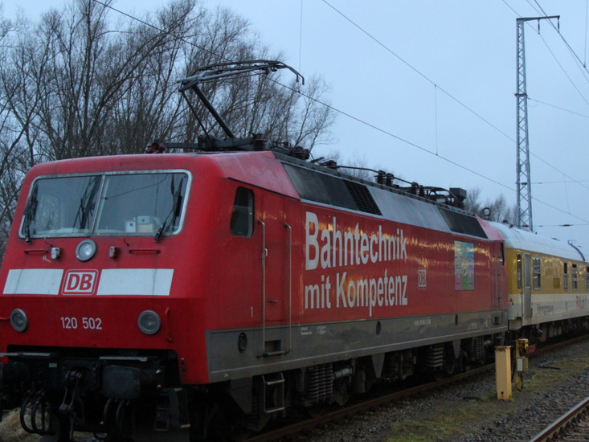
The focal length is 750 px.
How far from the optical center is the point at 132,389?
6.83m

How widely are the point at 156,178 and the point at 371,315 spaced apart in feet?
15.5

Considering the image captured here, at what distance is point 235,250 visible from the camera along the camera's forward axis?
7770 millimetres

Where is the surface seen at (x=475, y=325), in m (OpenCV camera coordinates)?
(3.87, 2.23, 16.11)

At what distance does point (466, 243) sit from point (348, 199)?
5.80 m

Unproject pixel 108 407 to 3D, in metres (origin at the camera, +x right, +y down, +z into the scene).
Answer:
(-1.80, 1.81, 7.18)

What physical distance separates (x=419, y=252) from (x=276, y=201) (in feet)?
16.9

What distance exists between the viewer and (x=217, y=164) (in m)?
7.65

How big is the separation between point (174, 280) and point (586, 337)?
2715 centimetres

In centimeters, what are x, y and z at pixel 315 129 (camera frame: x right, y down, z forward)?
(76, -335, 2750)

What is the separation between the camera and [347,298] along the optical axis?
10.4 meters

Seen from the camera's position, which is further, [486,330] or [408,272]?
[486,330]

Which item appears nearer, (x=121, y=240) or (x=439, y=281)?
(x=121, y=240)

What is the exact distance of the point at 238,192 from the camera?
7.93 m

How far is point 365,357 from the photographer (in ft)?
38.2

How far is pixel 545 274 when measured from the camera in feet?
77.2

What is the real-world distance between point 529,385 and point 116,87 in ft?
41.2

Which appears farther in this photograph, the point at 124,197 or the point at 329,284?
the point at 329,284

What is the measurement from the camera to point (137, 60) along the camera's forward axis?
20.6 metres

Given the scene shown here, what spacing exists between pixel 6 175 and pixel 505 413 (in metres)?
14.5

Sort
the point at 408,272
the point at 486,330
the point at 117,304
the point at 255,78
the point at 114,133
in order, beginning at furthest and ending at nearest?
the point at 255,78 > the point at 114,133 > the point at 486,330 > the point at 408,272 > the point at 117,304

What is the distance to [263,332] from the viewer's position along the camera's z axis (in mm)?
8279

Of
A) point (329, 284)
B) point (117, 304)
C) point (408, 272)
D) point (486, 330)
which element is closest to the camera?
point (117, 304)
